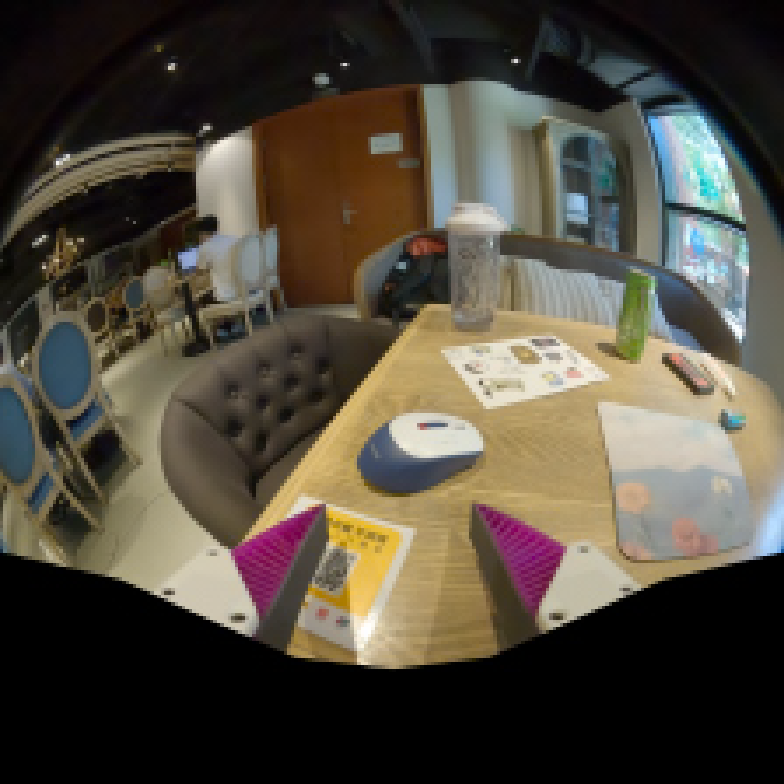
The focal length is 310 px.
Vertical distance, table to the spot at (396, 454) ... 30 mm
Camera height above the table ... 203 mm
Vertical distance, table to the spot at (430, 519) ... 0 mm
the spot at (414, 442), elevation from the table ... 32 mm
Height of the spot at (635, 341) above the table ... 33 mm
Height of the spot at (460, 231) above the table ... 173 mm
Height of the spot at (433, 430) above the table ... 33 mm
